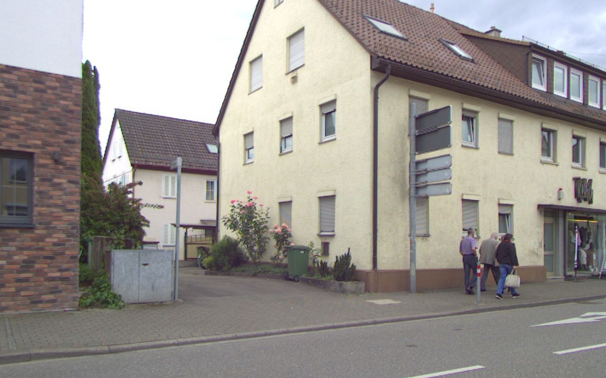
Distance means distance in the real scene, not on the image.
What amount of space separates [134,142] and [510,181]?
2163 centimetres

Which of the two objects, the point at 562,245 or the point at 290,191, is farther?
the point at 562,245

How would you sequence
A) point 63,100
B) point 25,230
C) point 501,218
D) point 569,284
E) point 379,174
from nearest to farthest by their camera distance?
point 25,230 < point 63,100 < point 379,174 < point 569,284 < point 501,218

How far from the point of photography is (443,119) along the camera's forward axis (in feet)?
42.5

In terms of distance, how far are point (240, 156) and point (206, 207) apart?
41.9ft

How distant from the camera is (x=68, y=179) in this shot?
8853 mm

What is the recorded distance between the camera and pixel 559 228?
18.6m

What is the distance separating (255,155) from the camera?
60.3 feet

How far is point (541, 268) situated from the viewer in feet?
57.7

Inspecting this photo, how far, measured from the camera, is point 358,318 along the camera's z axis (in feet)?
30.5

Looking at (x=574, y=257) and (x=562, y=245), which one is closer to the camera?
(x=562, y=245)

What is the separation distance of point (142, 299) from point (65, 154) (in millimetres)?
3038

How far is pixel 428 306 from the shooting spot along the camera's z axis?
35.4ft

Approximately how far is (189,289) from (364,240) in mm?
4845

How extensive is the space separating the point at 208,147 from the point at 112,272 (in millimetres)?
24047

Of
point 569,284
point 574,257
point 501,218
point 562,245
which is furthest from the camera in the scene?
point 574,257

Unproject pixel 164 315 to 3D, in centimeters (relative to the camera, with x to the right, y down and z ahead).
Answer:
(-248, 216, 847)

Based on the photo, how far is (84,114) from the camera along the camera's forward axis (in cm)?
1761

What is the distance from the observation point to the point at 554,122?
18.8 meters

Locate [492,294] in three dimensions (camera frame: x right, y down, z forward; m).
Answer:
(4.86, 2.63, 12.78)

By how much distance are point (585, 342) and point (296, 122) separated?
10974 millimetres

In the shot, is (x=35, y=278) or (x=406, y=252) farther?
(x=406, y=252)

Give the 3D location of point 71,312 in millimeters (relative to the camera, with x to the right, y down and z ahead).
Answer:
(-4066, 2066, 8240)
